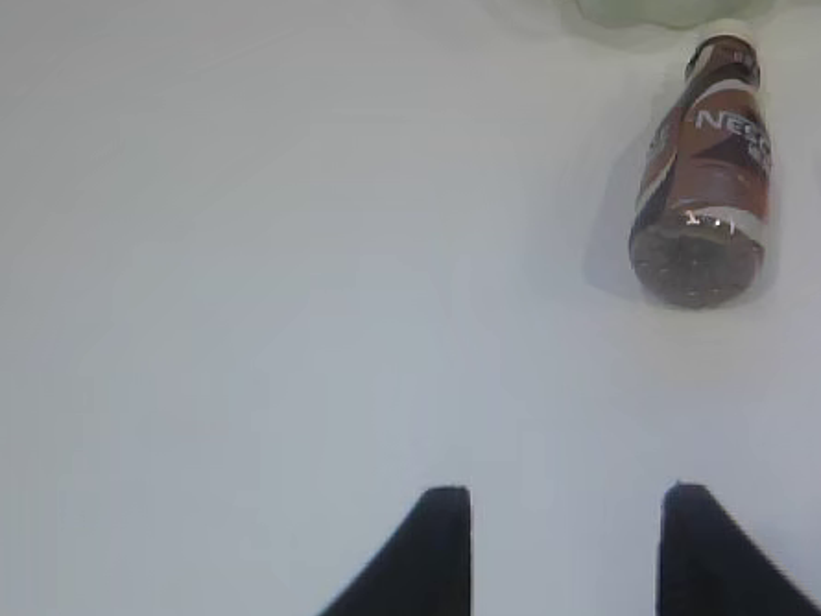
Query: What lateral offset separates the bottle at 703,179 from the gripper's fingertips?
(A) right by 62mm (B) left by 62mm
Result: A
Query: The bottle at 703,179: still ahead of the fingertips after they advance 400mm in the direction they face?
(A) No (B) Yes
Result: A
